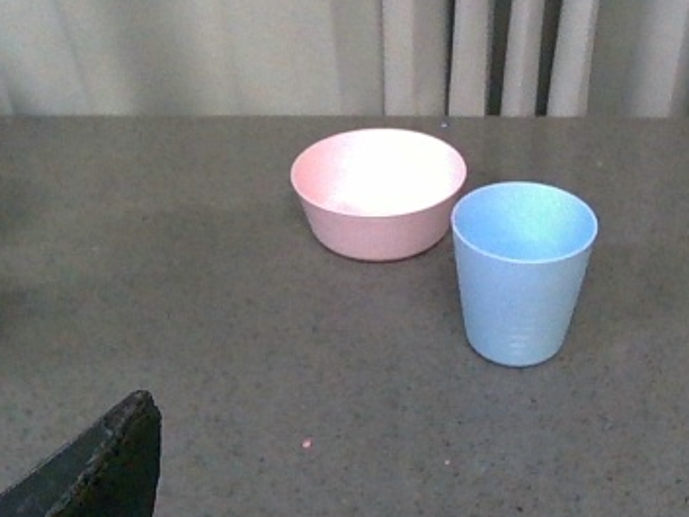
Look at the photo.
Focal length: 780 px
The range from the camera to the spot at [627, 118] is 70 cm.
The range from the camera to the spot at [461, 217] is 42 cm.
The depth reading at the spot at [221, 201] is 60 cm.
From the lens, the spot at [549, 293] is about 40 cm away.
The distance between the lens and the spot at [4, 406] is 44 cm.
